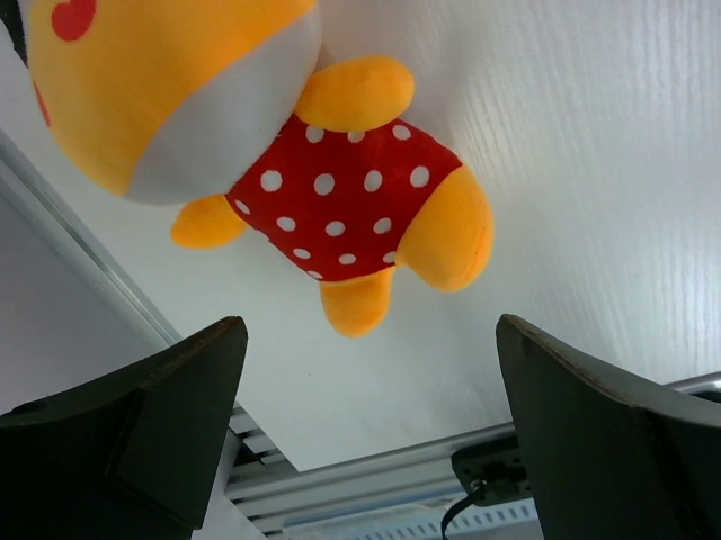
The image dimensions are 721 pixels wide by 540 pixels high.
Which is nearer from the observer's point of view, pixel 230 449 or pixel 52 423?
pixel 52 423

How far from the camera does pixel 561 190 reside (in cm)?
22.8

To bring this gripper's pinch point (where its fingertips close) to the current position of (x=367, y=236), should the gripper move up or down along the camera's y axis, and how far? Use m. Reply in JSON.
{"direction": "up", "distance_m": 0.033}

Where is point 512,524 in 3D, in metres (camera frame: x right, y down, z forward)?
(0.134, 0.235, 0.402)

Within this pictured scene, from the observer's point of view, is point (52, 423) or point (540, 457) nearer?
point (52, 423)

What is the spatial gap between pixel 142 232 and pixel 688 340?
34.5cm

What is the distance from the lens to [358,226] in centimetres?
17.2

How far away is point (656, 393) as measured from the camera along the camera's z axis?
0.08 metres

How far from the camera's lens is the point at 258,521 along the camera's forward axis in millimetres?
418

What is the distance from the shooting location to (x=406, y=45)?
0.639ft

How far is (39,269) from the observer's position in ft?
0.93

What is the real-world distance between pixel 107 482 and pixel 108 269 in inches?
9.57

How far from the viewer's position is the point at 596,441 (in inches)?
3.26

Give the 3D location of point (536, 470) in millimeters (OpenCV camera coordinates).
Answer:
(44, 52, 114)

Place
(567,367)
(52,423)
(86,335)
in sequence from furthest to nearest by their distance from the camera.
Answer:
1. (86,335)
2. (567,367)
3. (52,423)

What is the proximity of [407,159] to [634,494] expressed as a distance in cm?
12.6

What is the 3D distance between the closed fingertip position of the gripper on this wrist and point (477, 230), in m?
0.06

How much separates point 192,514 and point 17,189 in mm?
248

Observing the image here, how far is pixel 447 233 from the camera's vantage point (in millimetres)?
166

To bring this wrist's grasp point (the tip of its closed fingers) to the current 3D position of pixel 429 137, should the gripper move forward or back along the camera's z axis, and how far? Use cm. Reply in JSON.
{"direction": "forward", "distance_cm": 2.6}

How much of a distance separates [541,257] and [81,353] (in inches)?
12.07

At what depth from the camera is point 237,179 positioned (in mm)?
159

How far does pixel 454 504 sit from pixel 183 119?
14.55 inches

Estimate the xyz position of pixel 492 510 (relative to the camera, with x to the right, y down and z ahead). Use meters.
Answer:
(0.113, 0.215, 0.390)

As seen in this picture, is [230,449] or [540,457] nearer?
[540,457]

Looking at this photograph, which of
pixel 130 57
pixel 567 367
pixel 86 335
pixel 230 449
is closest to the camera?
pixel 567 367

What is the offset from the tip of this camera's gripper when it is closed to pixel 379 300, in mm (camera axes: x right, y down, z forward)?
(5, -5, 55)
